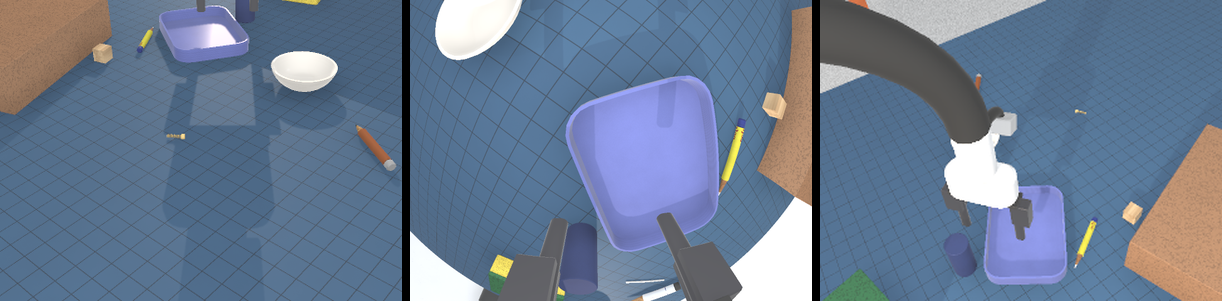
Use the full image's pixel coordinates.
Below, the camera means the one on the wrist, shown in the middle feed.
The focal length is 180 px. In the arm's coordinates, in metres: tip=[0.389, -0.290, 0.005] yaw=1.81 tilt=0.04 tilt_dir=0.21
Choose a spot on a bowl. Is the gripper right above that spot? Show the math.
Bowl: pixel (473, 25)
Going straight down, the gripper lands at: (610, 198)
Error right in the picture ≈ -0.114 m
Error up in the picture ≈ 0.166 m
Picture right, in the arm's axes = (cos(yaw), sin(yaw)) = (cos(1.81), sin(1.81)) = (-0.237, 0.972)
Picture up, in the arm's axes = (-sin(yaw), cos(yaw)) = (-0.972, -0.237)
Move = error right × picture right + error up × picture up = -0.114 × (-0.237, 0.972) + 0.166 × (-0.972, -0.237) = (-0.134, -0.150) m
New position = tip + move = (0.389, -0.290) + (-0.134, -0.150) = (0.255, -0.440) m
Length of the move = √((-0.134)² + (-0.150)²) = 0.201 m
Lined up (within 0.02 m)? 0.201 ≥ 0.02, so no
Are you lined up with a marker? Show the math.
Marker: pixel (659, 292)
Going straight down, the gripper lands at: (610, 198)
Error right in the picture ≈ 0.084 m
Error up in the picture ≈ -0.207 m
Picture right, in the arm's axes = (cos(yaw), sin(yaw)) = (cos(1.81), sin(1.81)) = (-0.237, 0.972)
Picture up, in the arm's axes = (-sin(yaw), cos(yaw)) = (-0.972, -0.237)
Move = error right × picture right + error up × picture up = 0.084 × (-0.237, 0.972) + (-0.207) × (-0.972, -0.237) = (0.181, 0.131) m
New position = tip + move = (0.389, -0.290) + (0.181, 0.131) = (0.570, -0.159) m
Length of the move = √(0.181² + 0.131²) = 0.223 m
Lined up (within 0.02 m)? 0.223 ≥ 0.02, so no
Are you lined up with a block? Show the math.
Block: pixel (774, 105)
Going straight down, the gripper lands at: (610, 198)
Error right in the picture ≈ 0.171 m
Error up in the picture ≈ 0.092 m
Picture right, in the arm's axes = (cos(yaw), sin(yaw)) = (cos(1.81), sin(1.81)) = (-0.237, 0.972)
Picture up, in the arm's axes = (-sin(yaw), cos(yaw)) = (-0.972, -0.237)
Move = error right × picture right + error up × picture up = 0.171 × (-0.237, 0.972) + 0.092 × (-0.972, -0.237) = (-0.130, 0.144) m
New position = tip + move = (0.389, -0.290) + (-0.130, 0.144) = (0.259, -0.146) m
Length of the move = √((-0.130)² + 0.144²) = 0.194 m
Lined up (within 0.02 m)? 0.194 ≥ 0.02, so no
